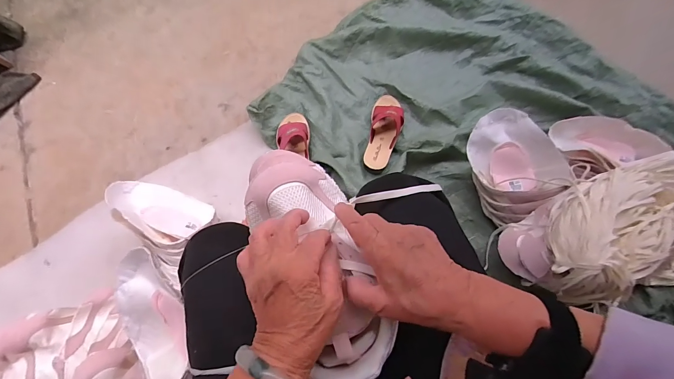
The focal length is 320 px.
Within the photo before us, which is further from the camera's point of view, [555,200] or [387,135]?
[387,135]

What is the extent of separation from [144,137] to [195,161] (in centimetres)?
16.7

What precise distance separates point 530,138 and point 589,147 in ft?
0.497

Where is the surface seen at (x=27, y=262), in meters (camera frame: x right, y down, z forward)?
(-0.733, 0.173, 0.769)

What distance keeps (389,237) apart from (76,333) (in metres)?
0.661

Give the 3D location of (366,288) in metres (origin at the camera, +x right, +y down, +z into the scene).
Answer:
(0.026, 0.086, 0.280)

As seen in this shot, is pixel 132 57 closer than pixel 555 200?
No

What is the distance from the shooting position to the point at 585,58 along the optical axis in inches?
36.71

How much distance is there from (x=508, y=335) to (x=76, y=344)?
720 mm

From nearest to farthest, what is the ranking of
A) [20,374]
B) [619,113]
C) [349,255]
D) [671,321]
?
[349,255] < [20,374] < [671,321] < [619,113]

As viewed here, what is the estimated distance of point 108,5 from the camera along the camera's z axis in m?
1.053

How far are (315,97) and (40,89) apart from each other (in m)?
0.782

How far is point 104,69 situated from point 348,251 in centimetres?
100.5

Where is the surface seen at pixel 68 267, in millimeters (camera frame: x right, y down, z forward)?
(-630, 184, 762)

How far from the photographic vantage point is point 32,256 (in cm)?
77.7

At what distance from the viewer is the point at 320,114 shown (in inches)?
34.76

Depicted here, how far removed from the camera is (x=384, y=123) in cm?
89.2

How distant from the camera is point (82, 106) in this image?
0.898 m

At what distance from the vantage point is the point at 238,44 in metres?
1.005

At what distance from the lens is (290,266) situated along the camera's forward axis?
25.4 centimetres

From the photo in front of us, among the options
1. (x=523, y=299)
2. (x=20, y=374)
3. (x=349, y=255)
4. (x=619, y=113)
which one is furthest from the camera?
(x=619, y=113)

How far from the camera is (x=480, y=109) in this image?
900 millimetres
